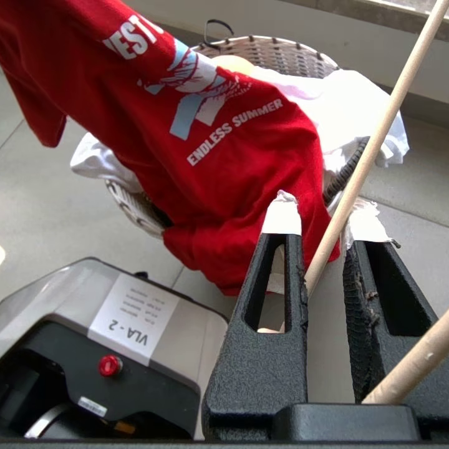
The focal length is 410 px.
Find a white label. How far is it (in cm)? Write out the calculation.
Pixel: (138, 306)
Endpoints: (116, 351), (148, 284)
Size in the image = √((148 − 116)² + (351 − 284)²) = 74 px
True size ≈ 9.6 cm
Depth = focal length × true size ÷ size in the image = 410 × 9.6 ÷ 74 = 53.2 cm
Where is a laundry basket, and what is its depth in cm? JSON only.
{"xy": [274, 53], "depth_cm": 61.0}
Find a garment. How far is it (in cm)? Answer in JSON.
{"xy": [202, 128], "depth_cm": 43.8}
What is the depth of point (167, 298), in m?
0.56
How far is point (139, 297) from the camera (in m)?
0.56
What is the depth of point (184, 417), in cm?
50.5
